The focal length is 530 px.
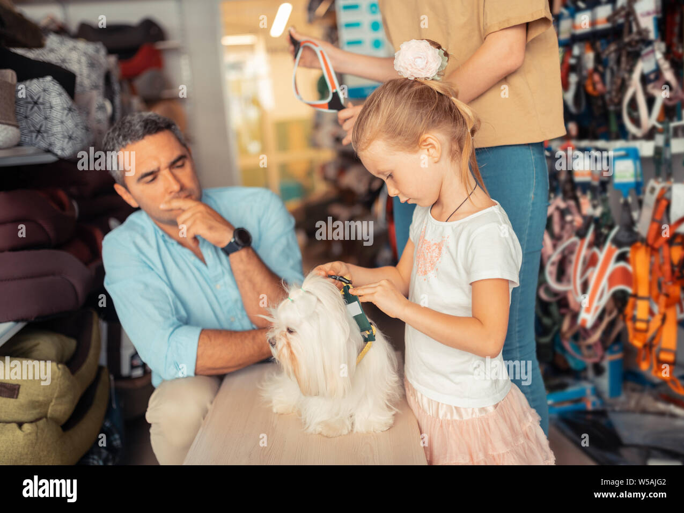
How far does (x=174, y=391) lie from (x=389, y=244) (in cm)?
293

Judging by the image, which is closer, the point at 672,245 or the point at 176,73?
the point at 672,245

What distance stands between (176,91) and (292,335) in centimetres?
548

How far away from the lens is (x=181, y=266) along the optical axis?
1.99m

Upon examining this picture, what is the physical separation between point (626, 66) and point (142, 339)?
246 cm

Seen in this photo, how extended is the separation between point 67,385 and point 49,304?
0.97 feet

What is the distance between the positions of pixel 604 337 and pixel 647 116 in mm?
1153

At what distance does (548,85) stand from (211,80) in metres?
5.54

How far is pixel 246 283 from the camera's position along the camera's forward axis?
1.88 m

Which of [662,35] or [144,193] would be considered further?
[662,35]

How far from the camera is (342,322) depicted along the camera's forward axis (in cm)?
127

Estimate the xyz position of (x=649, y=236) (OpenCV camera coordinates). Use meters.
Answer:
(1.43, -0.09, 2.46)

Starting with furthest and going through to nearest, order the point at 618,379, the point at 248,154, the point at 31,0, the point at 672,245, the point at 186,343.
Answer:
the point at 248,154, the point at 31,0, the point at 618,379, the point at 672,245, the point at 186,343

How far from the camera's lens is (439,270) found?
1347 mm

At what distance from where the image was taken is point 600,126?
2841 millimetres

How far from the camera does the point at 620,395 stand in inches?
115

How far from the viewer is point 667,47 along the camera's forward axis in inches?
95.6

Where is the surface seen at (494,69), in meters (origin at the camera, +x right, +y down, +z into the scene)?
(0.40, -0.49, 1.38)

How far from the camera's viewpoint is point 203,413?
174cm

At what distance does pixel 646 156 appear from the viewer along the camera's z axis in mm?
2671

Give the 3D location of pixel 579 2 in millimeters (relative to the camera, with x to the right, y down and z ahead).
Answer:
(1209, -1295, 2704)
